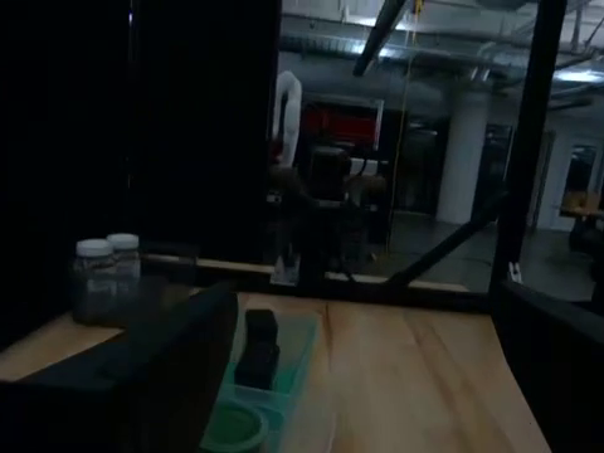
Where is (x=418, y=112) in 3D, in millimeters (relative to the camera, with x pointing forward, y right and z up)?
(4636, 1352, 1318)

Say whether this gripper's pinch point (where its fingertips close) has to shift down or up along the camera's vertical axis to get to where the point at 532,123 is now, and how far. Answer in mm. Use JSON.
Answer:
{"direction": "up", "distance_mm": 206}

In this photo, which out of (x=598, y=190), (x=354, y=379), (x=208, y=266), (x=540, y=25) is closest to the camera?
(x=354, y=379)

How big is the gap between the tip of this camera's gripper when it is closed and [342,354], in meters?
0.48

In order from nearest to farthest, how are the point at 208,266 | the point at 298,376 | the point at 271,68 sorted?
the point at 298,376 → the point at 208,266 → the point at 271,68

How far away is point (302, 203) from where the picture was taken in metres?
0.60

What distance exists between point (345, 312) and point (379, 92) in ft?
14.27

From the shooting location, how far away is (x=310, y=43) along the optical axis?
4590mm

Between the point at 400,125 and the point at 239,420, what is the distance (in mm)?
4757

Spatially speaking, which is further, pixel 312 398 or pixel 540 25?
pixel 540 25

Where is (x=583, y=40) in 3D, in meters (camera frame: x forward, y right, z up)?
(4.159, 3.038, 2.009)

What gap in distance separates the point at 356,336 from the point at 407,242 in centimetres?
366.5

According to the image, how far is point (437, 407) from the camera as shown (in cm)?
45.4

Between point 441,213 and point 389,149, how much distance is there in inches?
38.90

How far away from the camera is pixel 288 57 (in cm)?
457.9

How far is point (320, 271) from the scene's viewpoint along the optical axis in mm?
788

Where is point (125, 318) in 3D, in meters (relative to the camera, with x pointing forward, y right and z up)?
(0.597, -0.250, -0.132)

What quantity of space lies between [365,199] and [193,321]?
1.850 ft

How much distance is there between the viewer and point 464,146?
15.206 ft

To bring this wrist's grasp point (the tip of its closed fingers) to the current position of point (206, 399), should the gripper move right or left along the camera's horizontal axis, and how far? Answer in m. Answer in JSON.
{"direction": "left", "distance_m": 0.039}

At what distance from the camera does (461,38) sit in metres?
4.51

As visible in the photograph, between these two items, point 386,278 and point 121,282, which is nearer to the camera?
point 121,282

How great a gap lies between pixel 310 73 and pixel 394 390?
14.949ft

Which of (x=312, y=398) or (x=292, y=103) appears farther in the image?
(x=292, y=103)

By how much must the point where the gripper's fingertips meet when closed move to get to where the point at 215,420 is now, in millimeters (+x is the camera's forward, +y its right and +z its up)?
(131, -68, -93)

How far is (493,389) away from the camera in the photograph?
1.632 feet

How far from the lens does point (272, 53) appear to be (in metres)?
1.50
